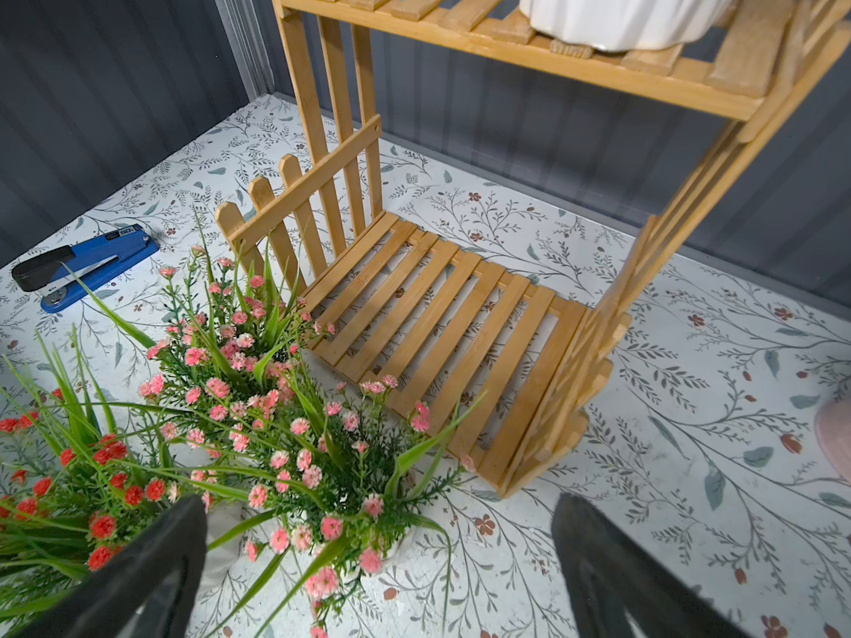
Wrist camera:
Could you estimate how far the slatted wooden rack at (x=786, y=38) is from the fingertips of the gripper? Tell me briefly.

Measured from the fingertips, the slatted wooden rack at (x=786, y=38) is 249 millimeters away.

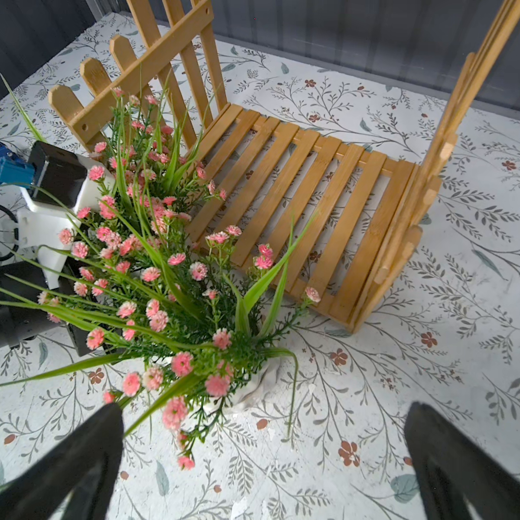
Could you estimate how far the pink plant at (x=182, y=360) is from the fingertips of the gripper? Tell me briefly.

Measured from the fingertips, the pink plant at (x=182, y=360) is 69 millimeters away.

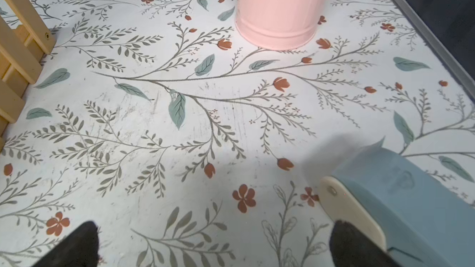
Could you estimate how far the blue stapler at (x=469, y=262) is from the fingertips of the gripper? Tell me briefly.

Measured from the fingertips, the blue stapler at (x=469, y=262) is 112 millimeters away.

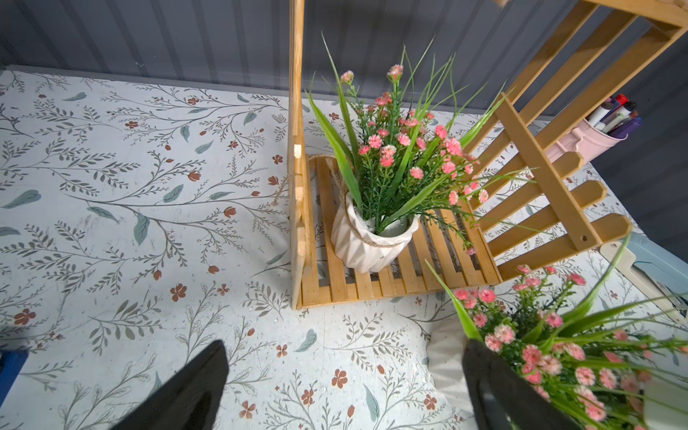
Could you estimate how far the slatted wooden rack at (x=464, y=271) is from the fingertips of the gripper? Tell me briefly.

Measured from the fingertips, the slatted wooden rack at (x=464, y=271) is 292 millimeters away.

